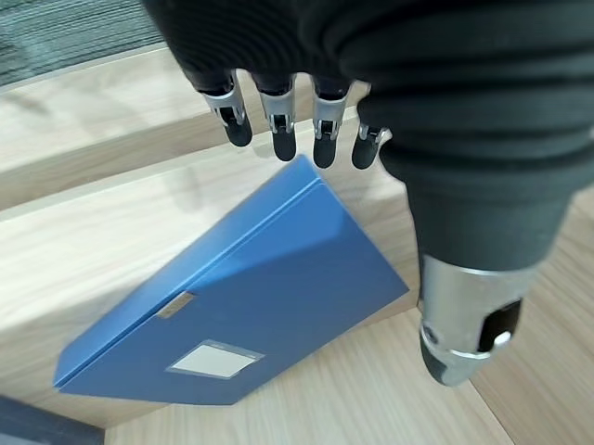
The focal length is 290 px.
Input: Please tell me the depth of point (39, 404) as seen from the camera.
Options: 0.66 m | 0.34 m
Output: 0.34 m
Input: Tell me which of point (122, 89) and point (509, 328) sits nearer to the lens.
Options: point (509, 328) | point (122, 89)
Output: point (509, 328)
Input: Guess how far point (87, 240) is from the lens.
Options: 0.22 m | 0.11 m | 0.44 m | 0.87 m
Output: 0.22 m
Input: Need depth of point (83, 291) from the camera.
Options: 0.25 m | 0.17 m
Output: 0.25 m
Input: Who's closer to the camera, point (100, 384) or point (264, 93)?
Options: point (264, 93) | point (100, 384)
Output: point (264, 93)
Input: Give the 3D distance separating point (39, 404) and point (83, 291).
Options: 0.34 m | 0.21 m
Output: 0.21 m
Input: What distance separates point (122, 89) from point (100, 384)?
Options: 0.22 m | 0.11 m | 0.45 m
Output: 0.45 m
